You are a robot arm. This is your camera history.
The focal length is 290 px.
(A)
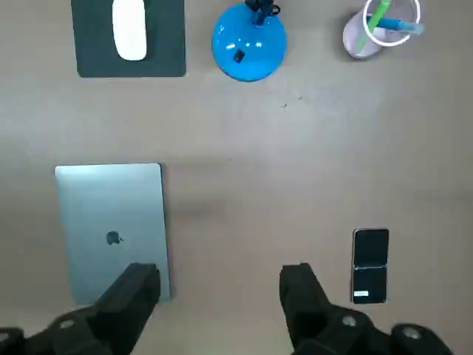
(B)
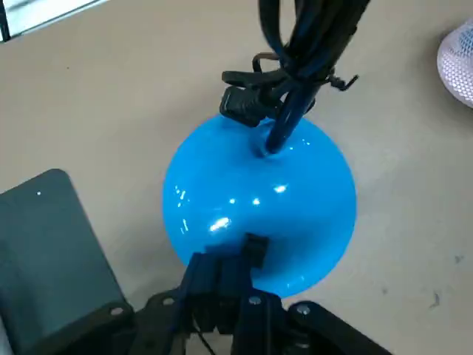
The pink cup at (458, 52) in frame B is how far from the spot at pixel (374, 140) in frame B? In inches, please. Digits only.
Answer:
4.0
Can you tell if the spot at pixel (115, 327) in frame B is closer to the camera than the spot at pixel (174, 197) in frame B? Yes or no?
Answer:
Yes.
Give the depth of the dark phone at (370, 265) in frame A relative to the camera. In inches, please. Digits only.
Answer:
24.0
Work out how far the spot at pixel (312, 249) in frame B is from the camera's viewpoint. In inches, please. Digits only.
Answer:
7.8
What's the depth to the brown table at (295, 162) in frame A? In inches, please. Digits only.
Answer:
22.7
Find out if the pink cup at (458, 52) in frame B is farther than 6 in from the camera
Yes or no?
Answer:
Yes.
